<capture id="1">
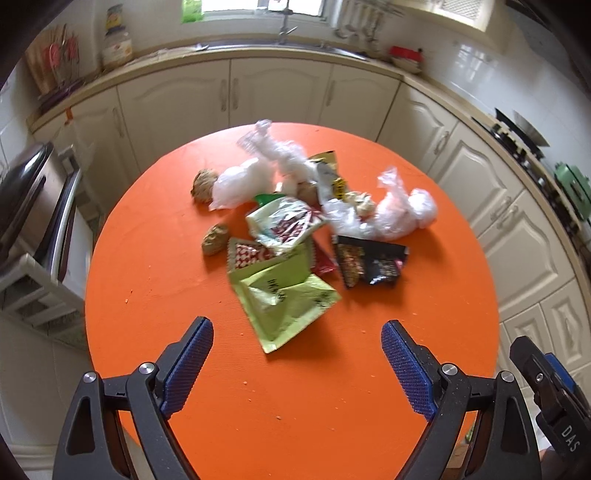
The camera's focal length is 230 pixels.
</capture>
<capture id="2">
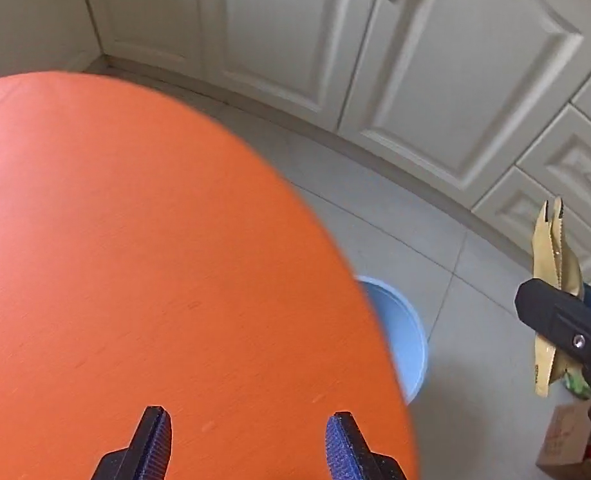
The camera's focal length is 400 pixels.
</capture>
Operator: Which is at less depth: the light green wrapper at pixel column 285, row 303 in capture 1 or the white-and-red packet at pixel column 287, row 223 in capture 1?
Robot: The closer one is the light green wrapper.
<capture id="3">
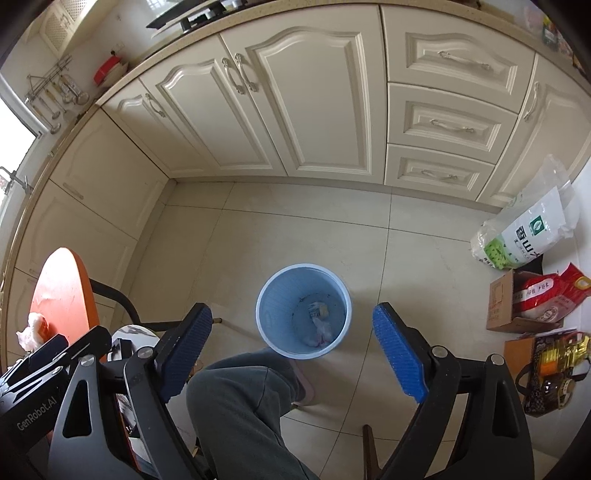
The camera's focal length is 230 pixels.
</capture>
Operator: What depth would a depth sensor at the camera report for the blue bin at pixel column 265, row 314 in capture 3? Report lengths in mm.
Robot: Somewhere near 583 millimetres.
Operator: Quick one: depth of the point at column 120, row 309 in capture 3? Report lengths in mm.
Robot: The camera is 955 millimetres from the point at column 120, row 309 in capture 3.
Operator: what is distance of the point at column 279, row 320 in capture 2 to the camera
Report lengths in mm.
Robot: Estimated at 165 millimetres.
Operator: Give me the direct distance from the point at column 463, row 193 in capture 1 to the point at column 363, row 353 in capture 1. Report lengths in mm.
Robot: Looks like 959 millimetres.
